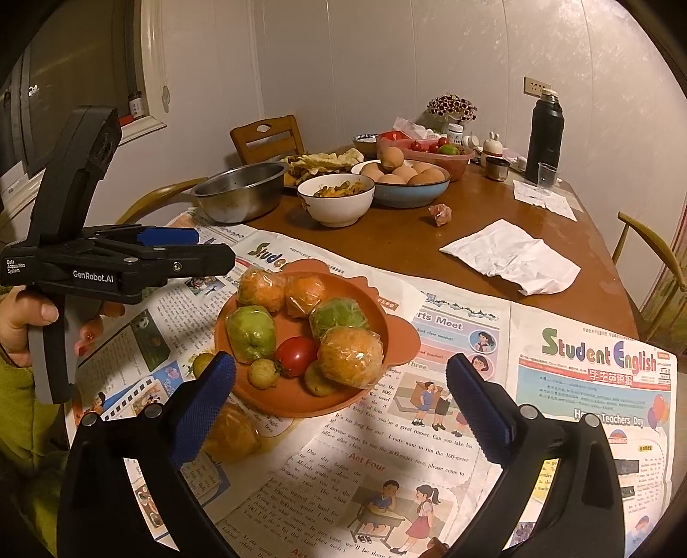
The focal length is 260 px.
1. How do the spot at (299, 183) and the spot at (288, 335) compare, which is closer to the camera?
That would be the spot at (288, 335).
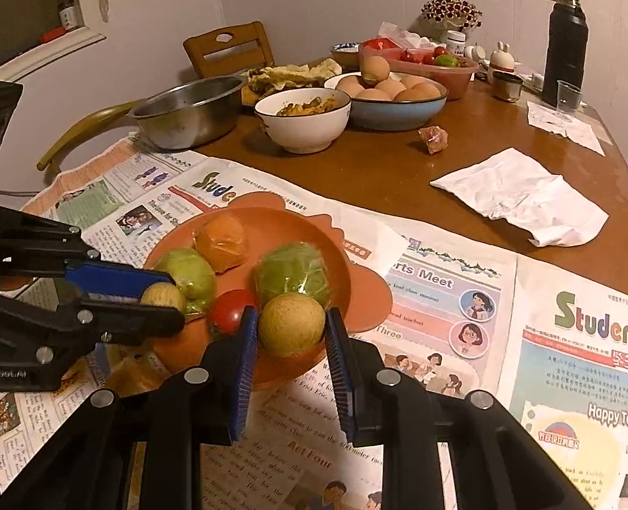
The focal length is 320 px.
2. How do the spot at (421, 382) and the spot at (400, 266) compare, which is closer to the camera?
That would be the spot at (421, 382).
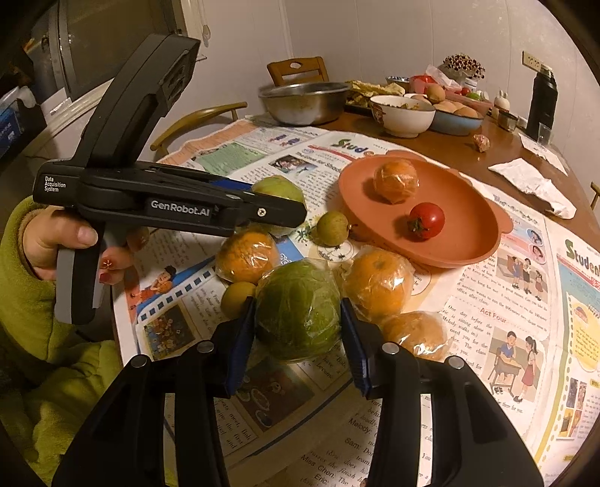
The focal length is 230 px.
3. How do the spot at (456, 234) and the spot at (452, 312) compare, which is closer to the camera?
That would be the spot at (452, 312).
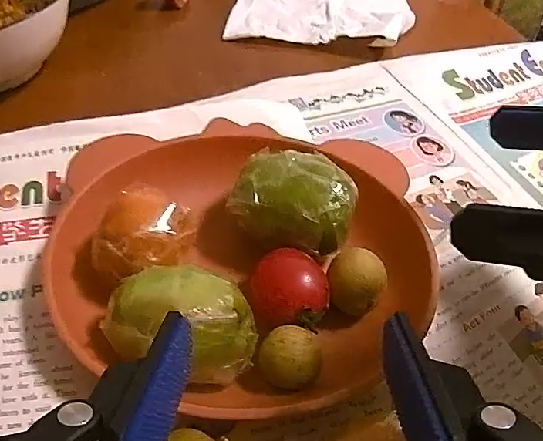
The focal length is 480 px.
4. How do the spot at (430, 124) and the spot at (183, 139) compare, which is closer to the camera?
That would be the spot at (183, 139).
